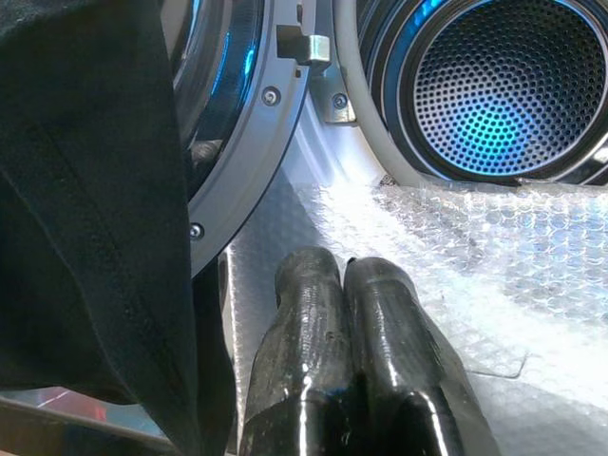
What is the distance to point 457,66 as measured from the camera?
29.23 inches

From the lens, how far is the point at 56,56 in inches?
4.96

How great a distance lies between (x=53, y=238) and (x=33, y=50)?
6.4cm

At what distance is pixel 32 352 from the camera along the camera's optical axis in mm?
179

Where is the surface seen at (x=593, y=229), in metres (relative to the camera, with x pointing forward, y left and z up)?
(0.206, -0.155, 0.001)

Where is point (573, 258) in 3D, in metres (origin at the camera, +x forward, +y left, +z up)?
(0.211, -0.147, -0.016)

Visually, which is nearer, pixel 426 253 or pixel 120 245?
pixel 120 245

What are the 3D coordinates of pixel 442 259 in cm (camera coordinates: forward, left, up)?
(23.6, -8.3, -1.8)

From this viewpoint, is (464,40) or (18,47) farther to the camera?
(464,40)

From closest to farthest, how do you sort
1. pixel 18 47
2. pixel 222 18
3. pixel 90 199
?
pixel 18 47
pixel 90 199
pixel 222 18

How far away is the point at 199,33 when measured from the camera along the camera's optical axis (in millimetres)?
207

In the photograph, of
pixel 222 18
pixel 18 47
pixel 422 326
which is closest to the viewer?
pixel 422 326

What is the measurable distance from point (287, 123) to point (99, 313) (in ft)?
0.509

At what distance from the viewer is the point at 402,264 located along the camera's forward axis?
24.4cm

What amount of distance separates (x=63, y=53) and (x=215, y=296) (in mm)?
165

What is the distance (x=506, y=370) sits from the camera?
22.9 centimetres

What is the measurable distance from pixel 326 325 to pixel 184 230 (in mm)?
109

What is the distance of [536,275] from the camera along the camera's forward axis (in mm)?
218

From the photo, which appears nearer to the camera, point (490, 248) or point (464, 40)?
point (490, 248)

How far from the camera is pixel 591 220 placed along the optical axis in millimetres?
207

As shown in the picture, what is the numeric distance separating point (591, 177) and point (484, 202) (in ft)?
1.990

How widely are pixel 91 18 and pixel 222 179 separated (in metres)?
0.113

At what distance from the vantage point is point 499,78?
2.378 feet
